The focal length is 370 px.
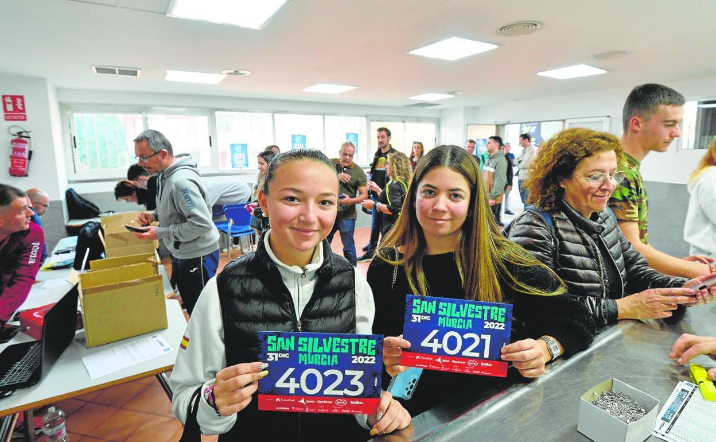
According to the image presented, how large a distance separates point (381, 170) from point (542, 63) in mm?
2394

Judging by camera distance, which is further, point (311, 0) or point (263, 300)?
point (311, 0)

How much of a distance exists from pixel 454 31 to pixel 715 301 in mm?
2653

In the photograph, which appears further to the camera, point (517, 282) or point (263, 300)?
point (517, 282)

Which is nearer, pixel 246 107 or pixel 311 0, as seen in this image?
pixel 311 0

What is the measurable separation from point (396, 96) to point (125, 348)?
22.0 ft

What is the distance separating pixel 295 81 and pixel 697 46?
4.89 meters

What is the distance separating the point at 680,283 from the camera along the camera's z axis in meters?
1.52

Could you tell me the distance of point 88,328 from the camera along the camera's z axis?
5.63ft

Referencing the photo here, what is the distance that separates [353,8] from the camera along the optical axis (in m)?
2.59

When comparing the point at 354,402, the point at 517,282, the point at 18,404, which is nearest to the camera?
the point at 354,402

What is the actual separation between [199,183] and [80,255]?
149 centimetres

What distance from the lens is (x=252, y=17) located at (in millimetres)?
2779

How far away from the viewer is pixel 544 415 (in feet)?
2.96

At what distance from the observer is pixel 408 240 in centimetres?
129

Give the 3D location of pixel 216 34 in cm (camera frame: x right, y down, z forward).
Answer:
(-121, -159, 312)

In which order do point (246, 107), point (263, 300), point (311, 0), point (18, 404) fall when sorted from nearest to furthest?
point (263, 300) → point (18, 404) → point (311, 0) → point (246, 107)

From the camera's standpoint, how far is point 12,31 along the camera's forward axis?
9.75 ft

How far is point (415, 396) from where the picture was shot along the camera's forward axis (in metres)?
1.17

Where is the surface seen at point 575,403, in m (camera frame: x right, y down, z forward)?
(0.56, 0.47, 0.94)

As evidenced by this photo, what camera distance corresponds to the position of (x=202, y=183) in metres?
2.67

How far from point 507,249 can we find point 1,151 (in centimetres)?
656

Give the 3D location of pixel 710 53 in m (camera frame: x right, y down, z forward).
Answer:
(4.14, -1.97, 4.29)
